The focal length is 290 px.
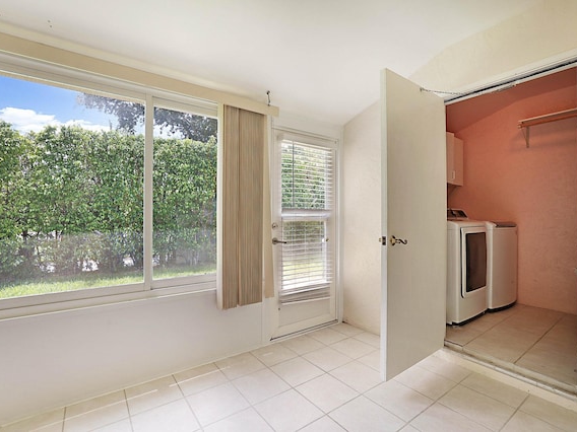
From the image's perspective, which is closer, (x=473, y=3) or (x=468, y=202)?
(x=473, y=3)

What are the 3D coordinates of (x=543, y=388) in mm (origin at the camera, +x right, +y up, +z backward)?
(1650, -1119, -1900)

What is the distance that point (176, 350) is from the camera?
7.10 ft

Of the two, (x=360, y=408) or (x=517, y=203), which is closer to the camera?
(x=360, y=408)

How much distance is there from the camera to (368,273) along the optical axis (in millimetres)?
3012

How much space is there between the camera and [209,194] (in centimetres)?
241

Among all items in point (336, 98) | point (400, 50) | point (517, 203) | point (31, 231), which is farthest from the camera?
point (517, 203)

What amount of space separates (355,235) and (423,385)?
148 cm

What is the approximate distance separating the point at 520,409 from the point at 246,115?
277cm

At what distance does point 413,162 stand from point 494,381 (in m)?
1.67

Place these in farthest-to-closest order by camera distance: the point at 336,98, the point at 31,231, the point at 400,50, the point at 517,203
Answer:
the point at 517,203 → the point at 336,98 → the point at 400,50 → the point at 31,231

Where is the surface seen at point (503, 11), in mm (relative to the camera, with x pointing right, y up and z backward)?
(1431, 1365, -1951)

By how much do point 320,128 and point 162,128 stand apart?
1585mm

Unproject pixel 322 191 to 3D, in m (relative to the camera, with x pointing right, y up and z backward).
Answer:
(0.36, 0.27, -3.07)

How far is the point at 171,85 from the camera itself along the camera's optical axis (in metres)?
2.06

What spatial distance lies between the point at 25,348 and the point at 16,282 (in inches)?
15.4

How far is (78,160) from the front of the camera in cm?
186

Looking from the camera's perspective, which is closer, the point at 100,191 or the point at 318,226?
the point at 100,191

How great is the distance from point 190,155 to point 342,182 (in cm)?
168

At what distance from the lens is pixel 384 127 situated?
6.07 feet

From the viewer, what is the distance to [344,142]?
3.25 m

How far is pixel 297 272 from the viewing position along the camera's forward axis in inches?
112

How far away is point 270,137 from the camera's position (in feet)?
8.78
